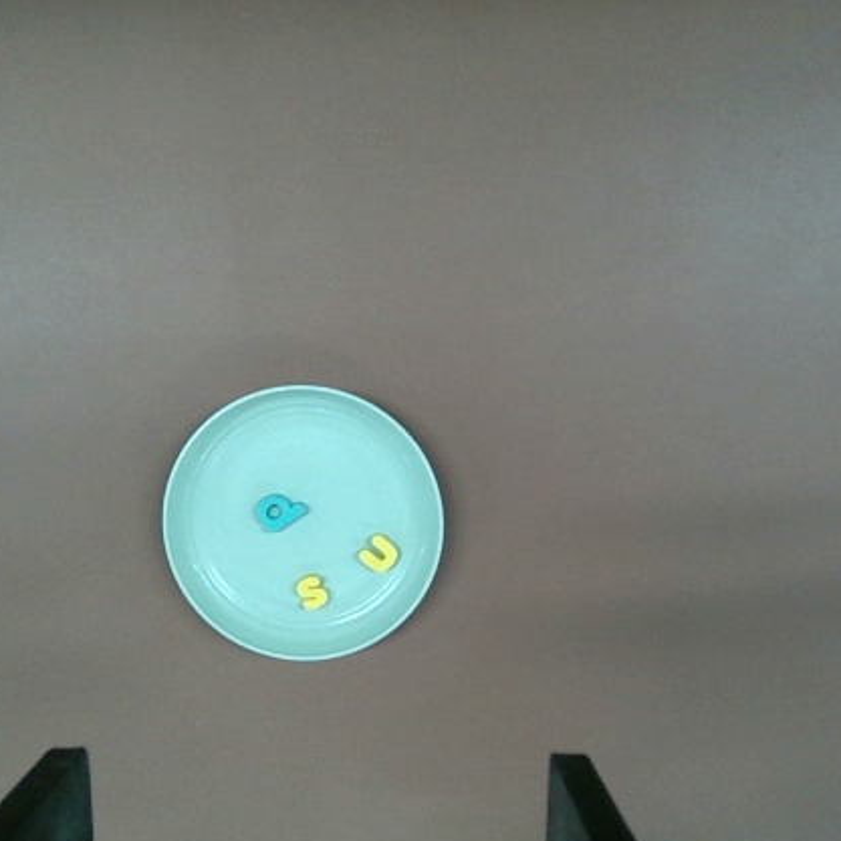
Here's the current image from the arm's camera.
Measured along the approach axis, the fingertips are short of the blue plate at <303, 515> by 16.0 inches.
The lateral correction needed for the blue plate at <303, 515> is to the left.
